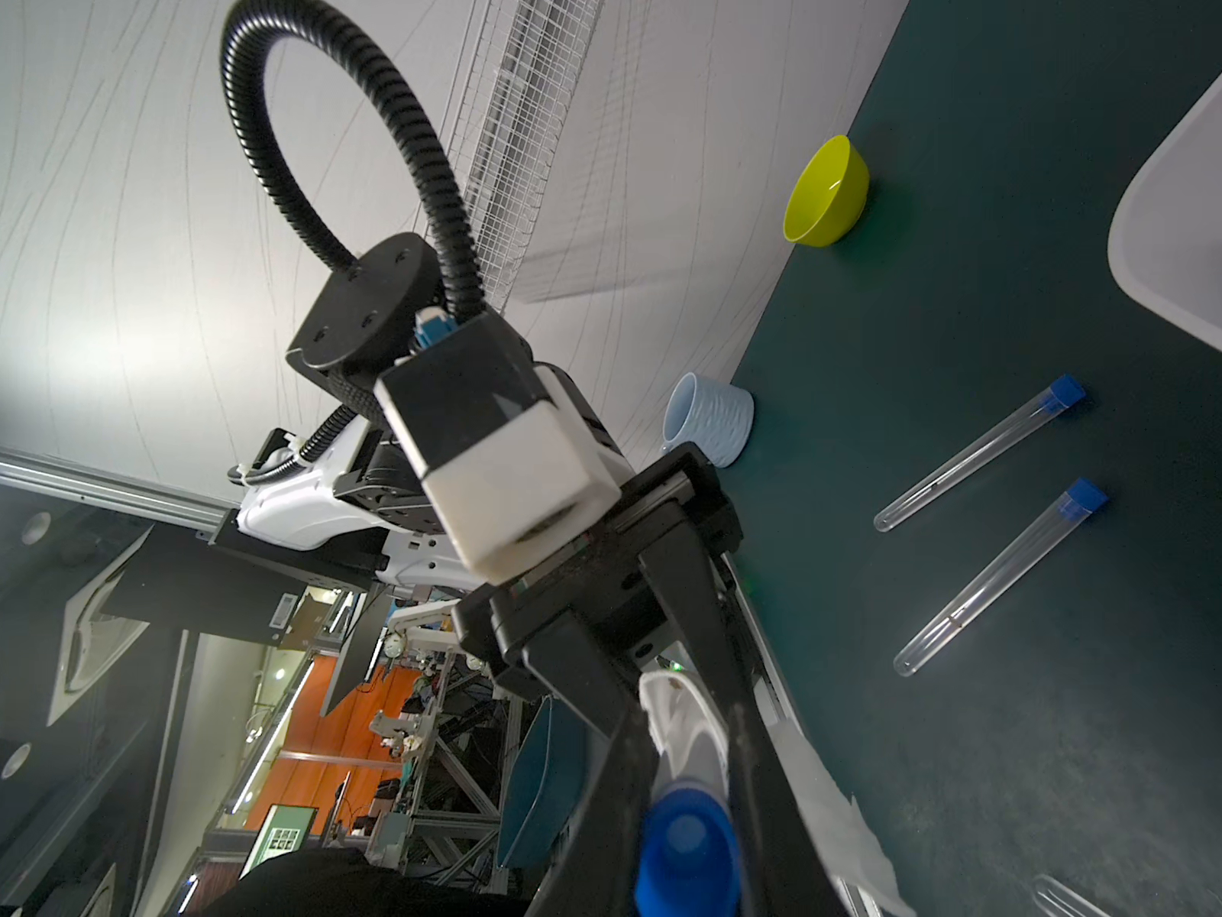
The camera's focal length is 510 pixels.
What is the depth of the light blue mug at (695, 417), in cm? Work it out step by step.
Real size ≈ 10.9 cm
Opposite edges: (666, 408), (748, 434)
Size in pixels = √((748 − 666)² + (434 − 408)²) = 86 px
Distance from the camera = focal length × real size / size in pixels = 510 × 10.9 / 86 = 64.6 cm
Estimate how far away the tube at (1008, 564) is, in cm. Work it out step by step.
Real size ≈ 15.8 cm
Opposite edges: (894, 667), (1095, 487)
Size in pixels = √((1095 − 894)² + (667 − 487)²) = 270 px
Distance from the camera = focal length × real size / size in pixels = 510 × 15.8 / 270 = 29.8 cm
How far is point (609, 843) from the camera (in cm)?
7.0
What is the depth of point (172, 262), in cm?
57.9
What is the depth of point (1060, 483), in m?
0.292
